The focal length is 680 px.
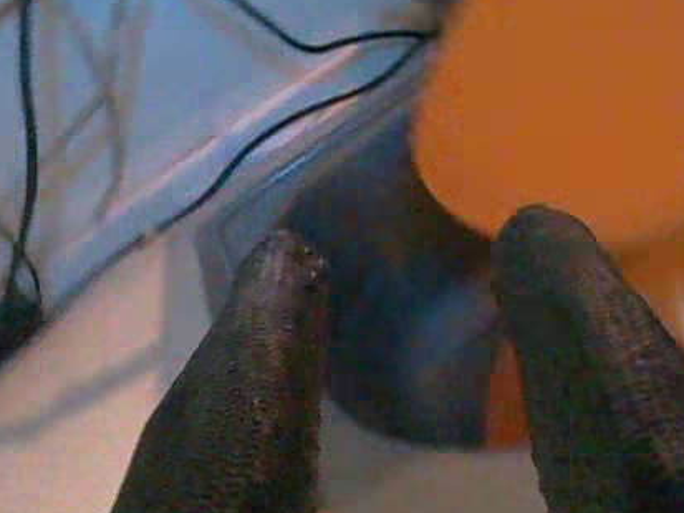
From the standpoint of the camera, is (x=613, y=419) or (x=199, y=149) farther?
(x=199, y=149)

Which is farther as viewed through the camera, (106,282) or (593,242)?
(106,282)

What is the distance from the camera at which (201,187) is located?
21.18 inches

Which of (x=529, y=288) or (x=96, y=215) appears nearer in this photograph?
(x=529, y=288)

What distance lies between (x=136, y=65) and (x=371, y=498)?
41.3cm

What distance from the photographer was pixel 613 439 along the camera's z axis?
0.06 m

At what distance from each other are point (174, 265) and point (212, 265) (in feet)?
0.15

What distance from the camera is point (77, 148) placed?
20.17 inches

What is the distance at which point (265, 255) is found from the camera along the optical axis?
0.09 meters

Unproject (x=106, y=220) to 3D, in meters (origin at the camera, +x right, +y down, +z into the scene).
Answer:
(-0.185, -0.028, 0.535)

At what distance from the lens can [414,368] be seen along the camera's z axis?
467mm

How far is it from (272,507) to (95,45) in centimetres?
49.3

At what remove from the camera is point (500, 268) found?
0.10m

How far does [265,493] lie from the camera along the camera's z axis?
64 mm

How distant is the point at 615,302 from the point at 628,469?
1.9cm

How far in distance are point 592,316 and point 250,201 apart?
422mm

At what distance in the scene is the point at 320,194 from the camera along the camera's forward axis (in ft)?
1.52

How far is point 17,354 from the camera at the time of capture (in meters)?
0.49

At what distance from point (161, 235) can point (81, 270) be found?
0.07 meters

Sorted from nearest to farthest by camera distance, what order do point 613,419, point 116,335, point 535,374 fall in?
point 613,419 → point 535,374 → point 116,335

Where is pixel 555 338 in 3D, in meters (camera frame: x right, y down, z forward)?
(0.025, 0.010, 0.078)

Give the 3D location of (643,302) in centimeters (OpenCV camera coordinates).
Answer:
(3.3, 0.5, 7.4)

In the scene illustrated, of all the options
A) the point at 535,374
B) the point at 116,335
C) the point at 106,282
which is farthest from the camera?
the point at 106,282
